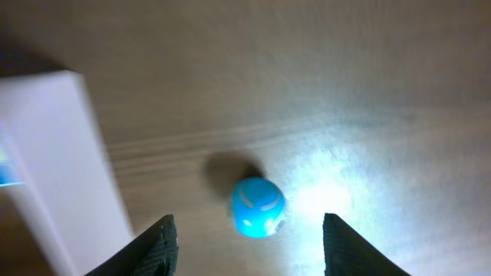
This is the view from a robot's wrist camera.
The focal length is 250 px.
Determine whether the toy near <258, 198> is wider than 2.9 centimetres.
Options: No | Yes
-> Yes
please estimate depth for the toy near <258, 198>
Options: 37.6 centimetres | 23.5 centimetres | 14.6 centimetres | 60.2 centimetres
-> 23.5 centimetres
